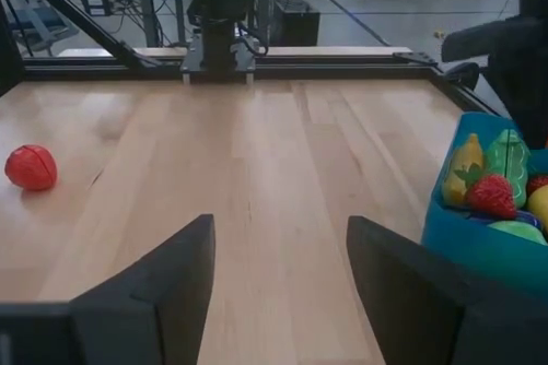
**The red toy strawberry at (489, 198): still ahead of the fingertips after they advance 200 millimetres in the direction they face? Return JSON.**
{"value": false}

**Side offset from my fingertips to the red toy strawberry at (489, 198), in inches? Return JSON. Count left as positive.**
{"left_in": -7.4}

